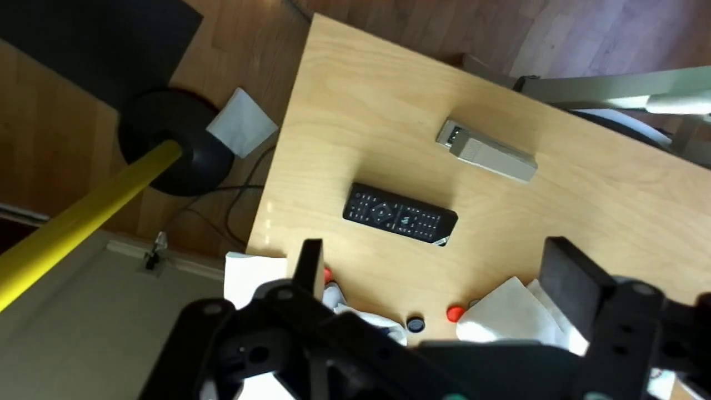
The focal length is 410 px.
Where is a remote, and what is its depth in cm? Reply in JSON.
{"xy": [400, 214], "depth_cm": 57.0}
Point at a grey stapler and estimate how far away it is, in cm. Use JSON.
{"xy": [491, 153], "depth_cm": 51.2}
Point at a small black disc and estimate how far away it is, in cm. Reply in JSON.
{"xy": [416, 323], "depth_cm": 67.9}
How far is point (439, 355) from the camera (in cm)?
9.4
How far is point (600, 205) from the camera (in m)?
0.607
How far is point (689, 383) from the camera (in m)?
0.113
